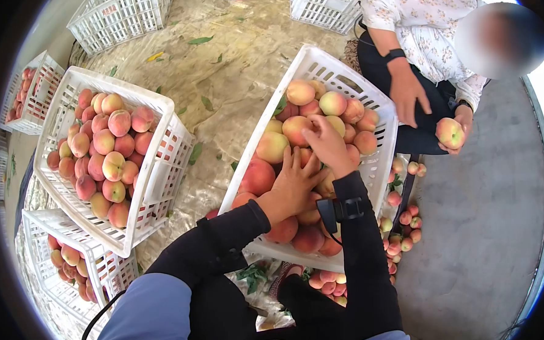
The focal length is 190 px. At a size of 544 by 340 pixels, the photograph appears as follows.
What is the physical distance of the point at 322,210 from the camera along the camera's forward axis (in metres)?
0.337

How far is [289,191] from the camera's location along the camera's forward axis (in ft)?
1.146

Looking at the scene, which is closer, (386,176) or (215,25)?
(386,176)

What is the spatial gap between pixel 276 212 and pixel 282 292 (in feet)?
1.376

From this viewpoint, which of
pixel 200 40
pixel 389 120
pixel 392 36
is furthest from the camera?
pixel 200 40

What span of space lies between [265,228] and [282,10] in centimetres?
102.6

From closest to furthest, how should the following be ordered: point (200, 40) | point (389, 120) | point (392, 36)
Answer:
1. point (392, 36)
2. point (389, 120)
3. point (200, 40)

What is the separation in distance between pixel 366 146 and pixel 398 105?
0.151 meters

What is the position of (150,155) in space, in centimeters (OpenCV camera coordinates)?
(-23.1, -2.5, 30.0)

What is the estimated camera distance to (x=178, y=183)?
573 mm

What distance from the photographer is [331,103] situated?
45.1cm

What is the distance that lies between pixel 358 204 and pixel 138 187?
407 millimetres

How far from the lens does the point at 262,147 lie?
1.363ft

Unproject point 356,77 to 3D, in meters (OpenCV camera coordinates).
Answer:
(0.229, -0.256, 0.433)

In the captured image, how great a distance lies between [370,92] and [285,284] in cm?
68.1

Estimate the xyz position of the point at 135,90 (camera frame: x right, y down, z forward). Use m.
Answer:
(-0.298, -0.168, 0.297)

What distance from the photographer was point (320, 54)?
1.353ft

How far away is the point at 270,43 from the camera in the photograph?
702mm

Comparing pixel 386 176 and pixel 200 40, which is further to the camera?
pixel 200 40

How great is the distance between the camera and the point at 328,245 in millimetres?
435

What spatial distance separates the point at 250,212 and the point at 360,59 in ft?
2.180

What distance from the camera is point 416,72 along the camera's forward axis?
0.405 metres
